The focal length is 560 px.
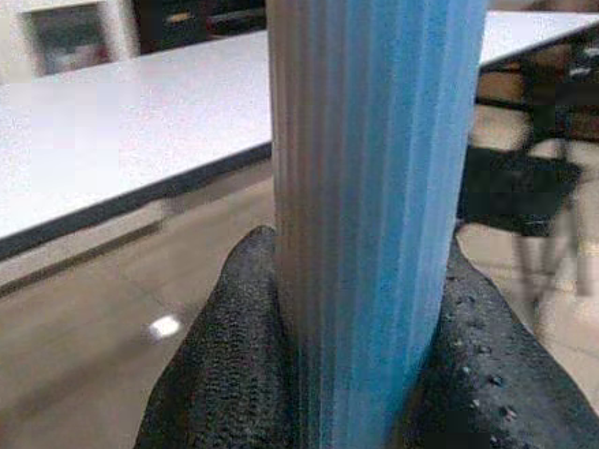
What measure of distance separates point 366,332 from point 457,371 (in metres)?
0.011

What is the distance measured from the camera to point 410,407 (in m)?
0.072

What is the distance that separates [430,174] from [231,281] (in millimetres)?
34

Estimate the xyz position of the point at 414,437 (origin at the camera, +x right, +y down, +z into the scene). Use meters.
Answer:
(0.016, 0.029, 0.077)

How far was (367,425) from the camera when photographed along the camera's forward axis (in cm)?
7.3

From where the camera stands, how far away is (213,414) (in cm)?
6.0

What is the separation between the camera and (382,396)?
7.0 cm

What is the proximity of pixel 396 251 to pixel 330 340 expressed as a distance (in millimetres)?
14

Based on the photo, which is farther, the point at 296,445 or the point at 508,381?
the point at 296,445

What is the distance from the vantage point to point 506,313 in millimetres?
70

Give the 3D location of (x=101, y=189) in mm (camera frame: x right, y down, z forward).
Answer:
(-197, -36, 553)

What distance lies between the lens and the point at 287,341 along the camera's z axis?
0.073 m

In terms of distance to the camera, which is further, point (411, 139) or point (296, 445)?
point (296, 445)

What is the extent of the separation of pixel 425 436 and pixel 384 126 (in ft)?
0.132

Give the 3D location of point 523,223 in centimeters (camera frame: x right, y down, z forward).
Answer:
(41.1, -0.3, 101.8)

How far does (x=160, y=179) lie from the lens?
0.565 m

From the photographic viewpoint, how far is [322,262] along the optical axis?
0.212ft

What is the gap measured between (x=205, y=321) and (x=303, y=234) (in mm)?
22

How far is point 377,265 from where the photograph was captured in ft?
0.205

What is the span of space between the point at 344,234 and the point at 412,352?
0.058 feet
